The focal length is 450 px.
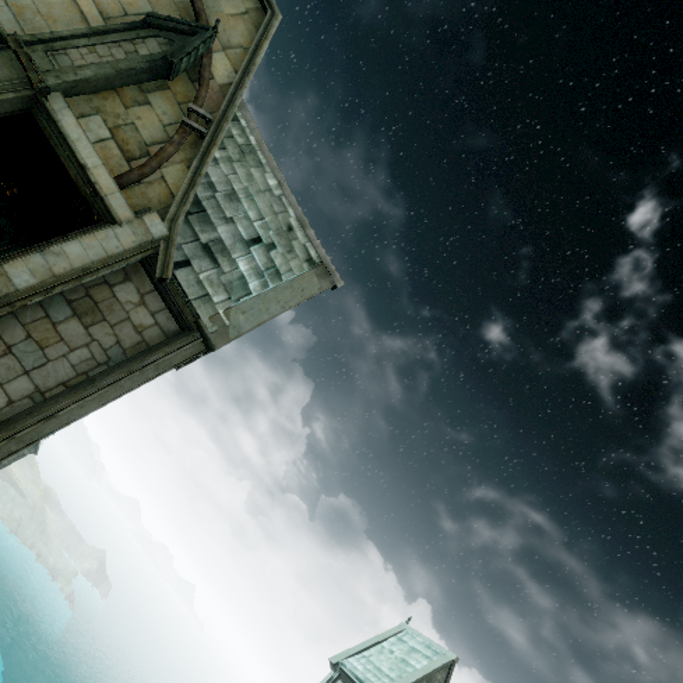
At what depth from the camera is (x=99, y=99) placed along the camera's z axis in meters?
9.71

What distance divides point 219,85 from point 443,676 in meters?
32.0

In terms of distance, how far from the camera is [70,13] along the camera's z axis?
31.9 ft

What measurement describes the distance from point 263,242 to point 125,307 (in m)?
4.32

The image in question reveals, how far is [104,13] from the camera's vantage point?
33.0 feet

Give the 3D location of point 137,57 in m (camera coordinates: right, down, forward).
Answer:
(-4.23, -5.82, 9.79)

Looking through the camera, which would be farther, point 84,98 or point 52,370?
point 84,98

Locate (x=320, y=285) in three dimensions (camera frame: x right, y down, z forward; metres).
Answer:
(-0.65, -1.64, 13.71)

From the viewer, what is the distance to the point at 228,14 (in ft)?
37.9

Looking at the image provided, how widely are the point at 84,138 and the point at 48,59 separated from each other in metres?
1.43

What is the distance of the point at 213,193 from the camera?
462 inches

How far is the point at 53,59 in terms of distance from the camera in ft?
29.6

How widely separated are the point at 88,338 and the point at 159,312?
148 cm

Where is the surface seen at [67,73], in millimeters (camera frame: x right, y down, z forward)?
(-5249, -5092, 9063)

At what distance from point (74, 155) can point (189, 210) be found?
2.50m

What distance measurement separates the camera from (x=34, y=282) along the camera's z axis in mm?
8316

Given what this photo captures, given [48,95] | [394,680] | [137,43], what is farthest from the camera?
[394,680]

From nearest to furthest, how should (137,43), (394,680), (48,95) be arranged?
(48,95)
(137,43)
(394,680)

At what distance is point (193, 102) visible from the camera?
34.7 ft

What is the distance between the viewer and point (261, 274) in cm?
1209

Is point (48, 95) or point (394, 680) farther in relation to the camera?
point (394, 680)

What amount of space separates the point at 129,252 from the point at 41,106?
9.90ft

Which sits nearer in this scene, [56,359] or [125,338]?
[56,359]
